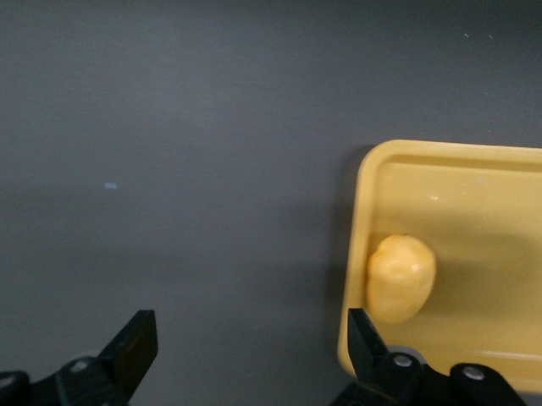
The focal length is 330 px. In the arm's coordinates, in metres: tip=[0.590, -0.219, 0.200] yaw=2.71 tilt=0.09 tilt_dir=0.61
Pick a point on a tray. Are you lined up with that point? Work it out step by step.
Tray: at (469, 199)
Where the gripper would land: (272, 232)
Offset right in the image ≈ 0.210 m
Offset up in the image ≈ 0.033 m
Image right, in the arm's axes = (cos(yaw), sin(yaw)) = (cos(2.71), sin(2.71)) = (-0.908, 0.418)
Image up, in the arm's axes = (-sin(yaw), cos(yaw)) = (-0.418, -0.908)
Move = offset right × image right + offset up × image up = 0.210 × (-0.908, 0.418) + 0.033 × (-0.418, -0.908) = (-0.204, 0.058) m
Target = tip + move = (0.590, -0.219) + (-0.204, 0.058) = (0.386, -0.161) m
Distance to move = √((-0.204)² + 0.058²) = 0.212 m
Lined up (within 0.02 m)? 0.212 ≥ 0.02, so no
